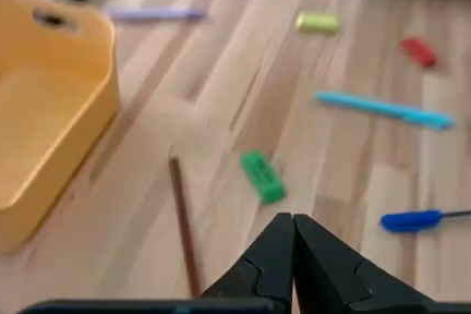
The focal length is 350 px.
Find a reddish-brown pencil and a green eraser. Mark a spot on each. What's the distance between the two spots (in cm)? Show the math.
Reddish-brown pencil: pixel (174, 171), depth ≈ 29.8 cm
Green eraser: pixel (267, 183), depth ≈ 29.4 cm
Difference in the image plane ≈ 7.9 cm
Depth difference = 29.8 - 29.4 = 0.4 cm
Total distance = √(difference in the image plane² + depth difference²) = √(7.9² + 0.4²) = 7.9 cm
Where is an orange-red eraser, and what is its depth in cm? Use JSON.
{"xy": [414, 46], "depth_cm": 41.4}
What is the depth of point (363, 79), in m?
0.381
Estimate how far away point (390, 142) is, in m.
0.335
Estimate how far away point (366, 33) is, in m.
0.426
